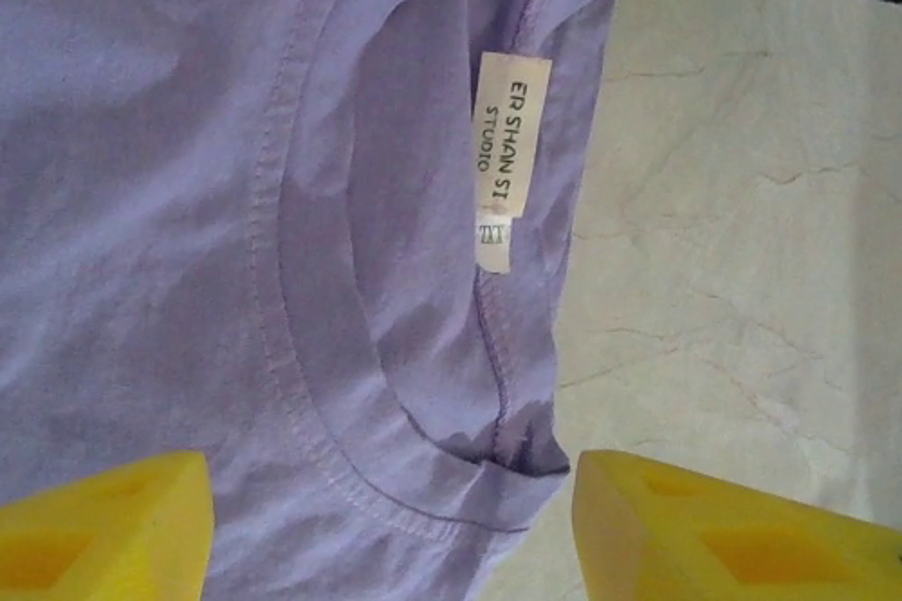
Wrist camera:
[request] If this camera image were flipped horizontally once, which side of the white neck label near [509, 147] would the collar near [361, 327] be on: left or right?
[A] right [B] left
[reply] [A]
[request] Suppose the collar near [361, 327] is centered in the frame; which way should the camera turn to center the white neck label near [509, 147] instead, left or right?
[A] left [B] right
[reply] [B]
